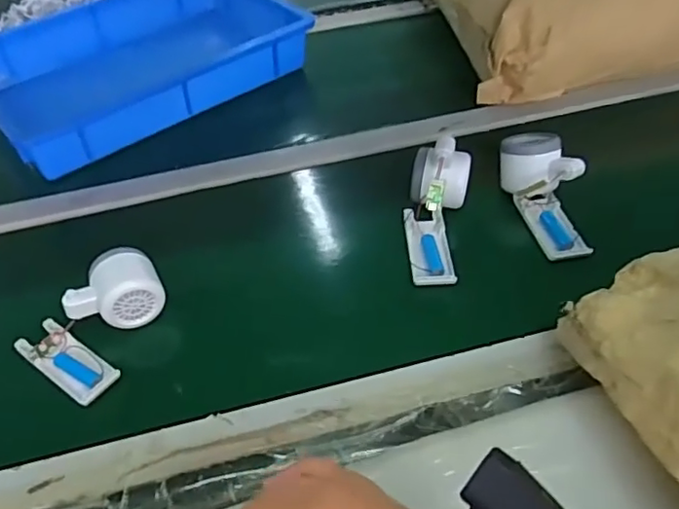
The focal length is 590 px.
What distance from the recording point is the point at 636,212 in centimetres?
91.0

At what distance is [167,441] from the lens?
442mm

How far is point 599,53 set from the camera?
731 mm

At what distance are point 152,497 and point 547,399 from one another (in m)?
0.309

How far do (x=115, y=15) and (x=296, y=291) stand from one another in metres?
0.575

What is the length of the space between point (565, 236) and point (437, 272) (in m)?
0.134

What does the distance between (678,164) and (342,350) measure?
61.2 cm

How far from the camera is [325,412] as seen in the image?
0.458 meters

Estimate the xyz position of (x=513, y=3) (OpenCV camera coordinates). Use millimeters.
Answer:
(201, -291, 708)

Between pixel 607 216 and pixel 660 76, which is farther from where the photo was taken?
pixel 607 216

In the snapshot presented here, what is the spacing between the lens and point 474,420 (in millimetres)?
448

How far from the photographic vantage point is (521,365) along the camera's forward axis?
48.5cm

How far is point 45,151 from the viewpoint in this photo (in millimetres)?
686

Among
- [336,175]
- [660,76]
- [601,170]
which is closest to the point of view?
[336,175]

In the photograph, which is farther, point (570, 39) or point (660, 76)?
point (660, 76)

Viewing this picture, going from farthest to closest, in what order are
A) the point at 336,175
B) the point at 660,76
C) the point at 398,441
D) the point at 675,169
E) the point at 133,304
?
the point at 675,169, the point at 660,76, the point at 336,175, the point at 133,304, the point at 398,441

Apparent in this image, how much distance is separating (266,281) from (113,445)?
238 mm

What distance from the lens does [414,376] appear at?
0.484m

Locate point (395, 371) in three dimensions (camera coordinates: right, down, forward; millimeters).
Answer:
(46, 98, 489)

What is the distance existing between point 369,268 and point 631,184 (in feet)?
1.710

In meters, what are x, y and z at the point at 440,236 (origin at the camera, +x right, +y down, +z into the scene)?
(0.102, -0.018, 0.599)

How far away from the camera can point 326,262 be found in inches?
24.79
